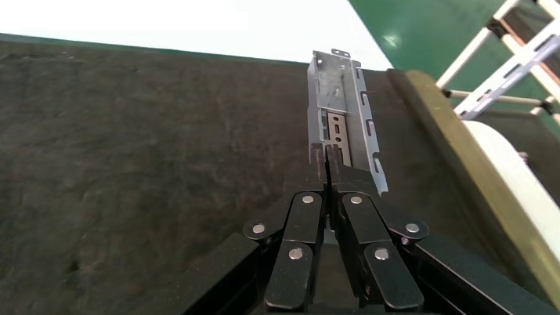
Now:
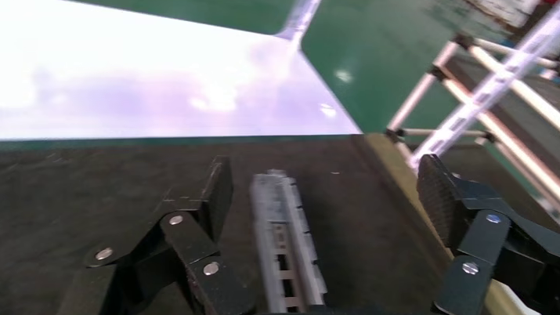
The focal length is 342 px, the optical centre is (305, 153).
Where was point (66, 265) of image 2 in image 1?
[71, 156]
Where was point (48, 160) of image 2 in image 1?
[60, 54]
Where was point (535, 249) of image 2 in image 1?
on the gripper
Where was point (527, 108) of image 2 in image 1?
out of view
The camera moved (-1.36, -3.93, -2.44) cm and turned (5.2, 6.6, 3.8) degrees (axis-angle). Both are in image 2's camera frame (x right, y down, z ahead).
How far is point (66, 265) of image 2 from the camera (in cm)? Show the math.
Match in image 1: (71, 156)
Lens distortion: small
Corrected for the turn = (71, 156) rotated by (-5.2, -6.6, -3.8) degrees = (8, 207)
Shift in x = 8 - 66 = -58 px
Pixels from centre = 8 - 305 = -297 px
Depth = (focal length × move right - pixels from centre × move ahead) / shift = (342 × (-1.36) - (-297) × (-2.44)) / (-58) = (-465.12 - 724.68) / (-58) = -1189.8 / (-58) = 20.5 cm
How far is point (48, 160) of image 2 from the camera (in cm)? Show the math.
Match in image 1: (60, 54)
Lens distortion: small
Corrected for the turn = (60, 54) rotated by (-5.2, -6.6, -3.8) degrees = (-5, 98)
Shift in y = 98 - 160 = -62 px
Pixels from centre = 98 - 153 = -55 px
Depth = (focal length × move down - pixels from centre × move ahead) / shift = (342 × (-3.93) - (-55) × (-2.44)) / (-62) = (-1344.06 - 134.2) / (-62) = -1478.26 / (-62) = 23.8 cm
